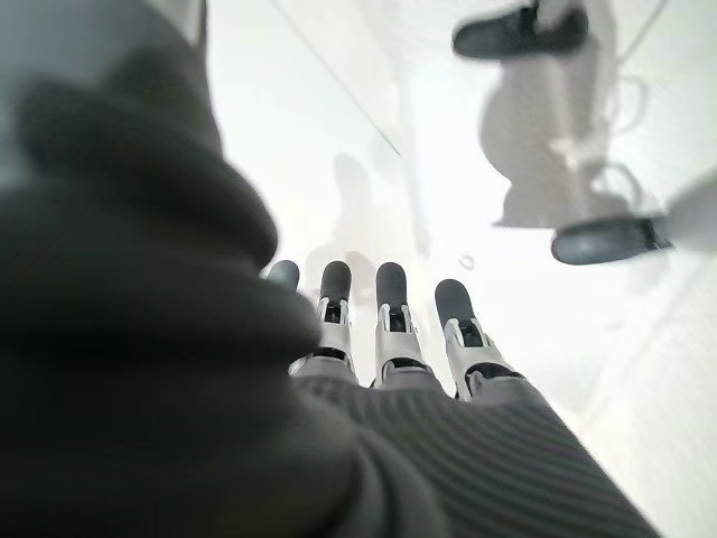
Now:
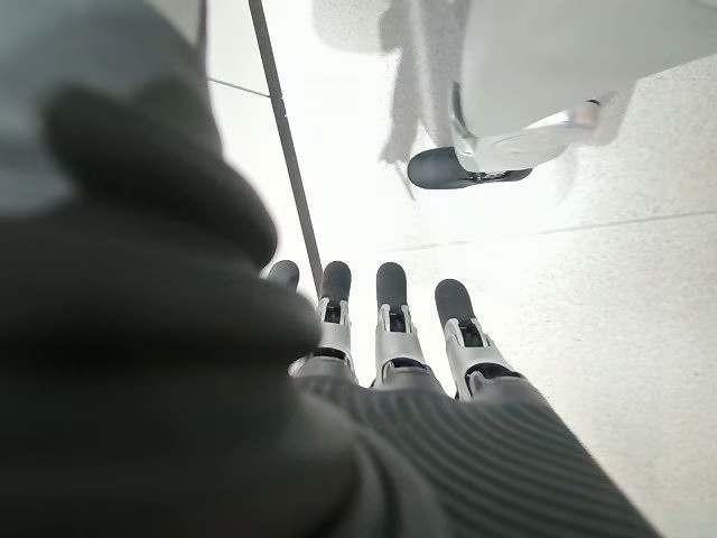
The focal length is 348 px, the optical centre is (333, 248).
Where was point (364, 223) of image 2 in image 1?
[521, 309]
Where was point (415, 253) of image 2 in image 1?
[597, 355]
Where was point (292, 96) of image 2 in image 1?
[433, 167]
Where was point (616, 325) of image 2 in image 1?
out of view
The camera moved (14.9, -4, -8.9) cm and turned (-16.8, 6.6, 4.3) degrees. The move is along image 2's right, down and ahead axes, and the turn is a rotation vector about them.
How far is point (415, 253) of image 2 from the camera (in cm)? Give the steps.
Match in image 1: (597, 355)
Lens distortion: too large to triangulate
Depth by eye ~ 61.0 cm
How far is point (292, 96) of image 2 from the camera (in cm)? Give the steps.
Match in image 1: (433, 167)
Lens distortion: small
Corrected for the turn = (433, 167) rotated by (16.8, -6.6, -4.3) degrees = (389, 45)
Shift in x = 389 - 292 = 97 px
Pixels from centre = 389 - 333 = 56 px
Depth = (focal length * move right - pixels from centre * move ahead) / shift = (348 * 14.9 - 56 * (-8.9)) / 97 = (5185.2 - (-498.4)) / 97 = 5683.6 / 97 = 58.6 cm
